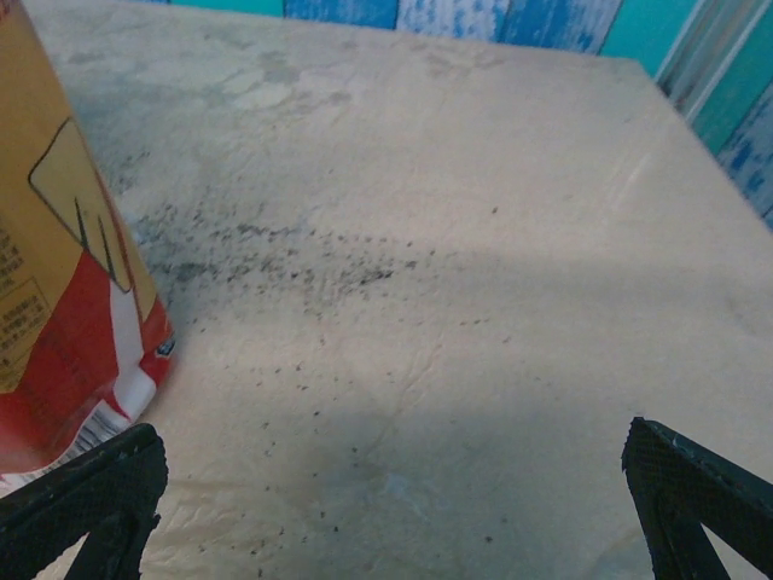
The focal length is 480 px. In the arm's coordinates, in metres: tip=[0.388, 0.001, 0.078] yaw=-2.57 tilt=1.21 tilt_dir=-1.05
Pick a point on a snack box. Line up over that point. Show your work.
Snack box: at (60, 267)
Spot straight below the gripper: (365, 539)
Offset right in the image ≈ -0.077 m
Offset up in the image ≈ 0.035 m
Image right, in the arm's axes = (cos(yaw), sin(yaw)) = (cos(-2.57), sin(-2.57)) = (-0.841, -0.541)
Image up, in the arm's axes = (-sin(yaw), cos(yaw)) = (0.541, -0.841)
Move = offset right * image right + offset up * image up = -0.077 * (-0.841, -0.541) + 0.035 * (0.541, -0.841) = (0.084, 0.012) m
Goal = tip + move = (0.388, 0.001) + (0.084, 0.012) = (0.472, 0.013) m
Distance to move = sqrt(0.084^2 + 0.012^2) = 0.085 m
Lined up to begin with (within 0.02 m)? 0.085 >= 0.02, so no
